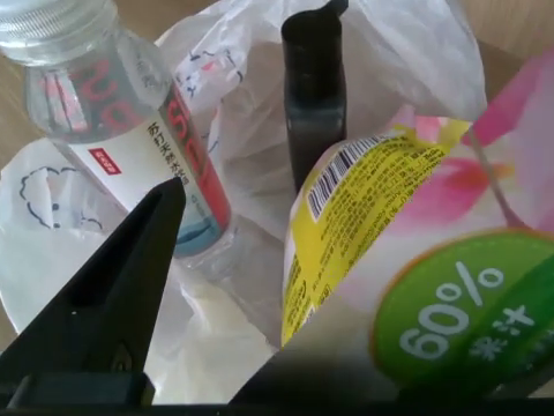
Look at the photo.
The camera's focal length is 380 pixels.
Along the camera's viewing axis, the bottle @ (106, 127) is 5.4 in out.
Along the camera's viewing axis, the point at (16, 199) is 9.0 in out.
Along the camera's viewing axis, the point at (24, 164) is 9.2 in out.
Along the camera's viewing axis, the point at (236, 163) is 12.1 in out.
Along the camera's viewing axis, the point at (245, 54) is 9.3 in out.
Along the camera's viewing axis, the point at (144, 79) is 5.6 in out.
